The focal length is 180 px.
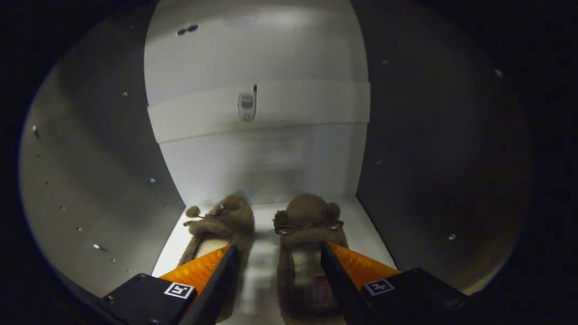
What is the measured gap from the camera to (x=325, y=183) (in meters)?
0.308

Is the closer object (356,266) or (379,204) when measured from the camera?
(356,266)

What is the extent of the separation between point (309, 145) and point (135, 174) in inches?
10.46

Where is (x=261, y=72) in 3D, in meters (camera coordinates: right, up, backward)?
(-0.034, 0.139, -0.209)

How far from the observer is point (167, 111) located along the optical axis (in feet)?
0.712

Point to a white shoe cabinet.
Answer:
(107, 198)

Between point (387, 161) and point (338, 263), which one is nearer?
point (338, 263)

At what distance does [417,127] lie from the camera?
0.485 ft

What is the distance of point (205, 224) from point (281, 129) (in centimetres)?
17.6

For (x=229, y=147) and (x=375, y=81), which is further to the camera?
(x=229, y=147)

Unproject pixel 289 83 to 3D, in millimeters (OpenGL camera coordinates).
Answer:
(1, 122, -220)

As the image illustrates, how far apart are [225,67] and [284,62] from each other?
80 mm

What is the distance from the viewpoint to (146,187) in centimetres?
20.5

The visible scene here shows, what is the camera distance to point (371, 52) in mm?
187

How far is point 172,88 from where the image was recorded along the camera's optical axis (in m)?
0.201

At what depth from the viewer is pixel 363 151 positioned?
0.916 ft

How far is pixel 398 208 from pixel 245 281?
216mm

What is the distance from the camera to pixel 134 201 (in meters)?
0.172
